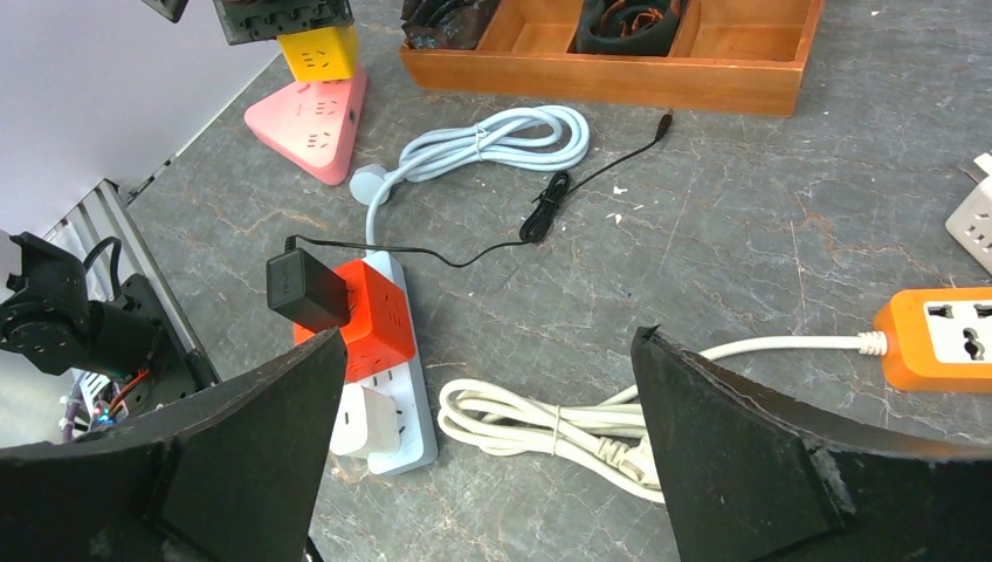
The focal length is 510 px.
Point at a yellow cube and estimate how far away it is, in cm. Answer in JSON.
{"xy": [316, 53], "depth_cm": 47.4}
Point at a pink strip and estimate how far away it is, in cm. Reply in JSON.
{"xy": [310, 117], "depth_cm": 51.1}
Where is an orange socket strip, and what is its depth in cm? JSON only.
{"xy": [936, 338], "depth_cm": 26.0}
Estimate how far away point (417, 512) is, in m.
0.349
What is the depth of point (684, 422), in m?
0.109
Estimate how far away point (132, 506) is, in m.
0.062
